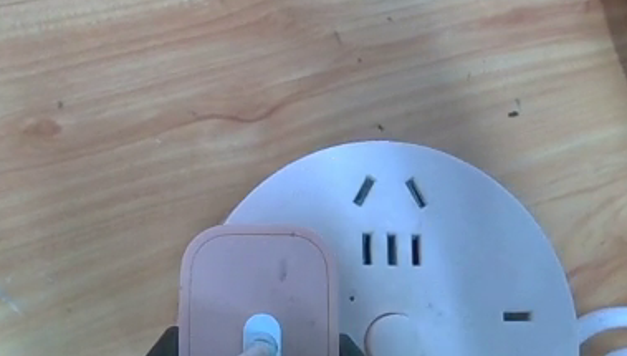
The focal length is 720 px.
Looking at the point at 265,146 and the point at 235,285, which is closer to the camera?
the point at 235,285

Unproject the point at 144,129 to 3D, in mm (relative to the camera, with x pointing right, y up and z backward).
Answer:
(-47, 13, -199)

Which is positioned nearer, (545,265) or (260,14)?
(545,265)

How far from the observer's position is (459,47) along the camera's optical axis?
252 millimetres

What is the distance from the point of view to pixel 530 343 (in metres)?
0.175

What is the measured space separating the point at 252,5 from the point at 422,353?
11.8 centimetres

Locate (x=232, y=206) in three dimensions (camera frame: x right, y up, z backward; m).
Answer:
(-0.023, -0.008, -0.202)

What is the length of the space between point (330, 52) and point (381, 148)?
63 millimetres

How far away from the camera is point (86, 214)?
0.608 feet

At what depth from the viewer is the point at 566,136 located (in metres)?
0.260

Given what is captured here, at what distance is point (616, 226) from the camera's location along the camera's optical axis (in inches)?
10.11

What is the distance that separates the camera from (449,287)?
0.174 m

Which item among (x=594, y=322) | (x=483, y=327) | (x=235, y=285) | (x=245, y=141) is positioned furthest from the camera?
(x=594, y=322)

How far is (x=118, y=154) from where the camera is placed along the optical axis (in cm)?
19.4

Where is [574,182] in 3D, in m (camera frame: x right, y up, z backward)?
(0.090, -0.002, -0.255)

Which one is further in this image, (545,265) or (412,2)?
(412,2)

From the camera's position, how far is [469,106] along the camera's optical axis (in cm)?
24.6

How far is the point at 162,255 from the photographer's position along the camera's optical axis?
7.48 inches

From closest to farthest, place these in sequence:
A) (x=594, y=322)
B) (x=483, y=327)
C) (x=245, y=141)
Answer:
(x=483, y=327) → (x=245, y=141) → (x=594, y=322)

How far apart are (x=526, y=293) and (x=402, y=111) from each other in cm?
7.9

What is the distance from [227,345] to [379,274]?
0.062 meters

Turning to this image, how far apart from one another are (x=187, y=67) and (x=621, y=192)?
0.160m

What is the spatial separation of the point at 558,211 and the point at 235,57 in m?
0.121
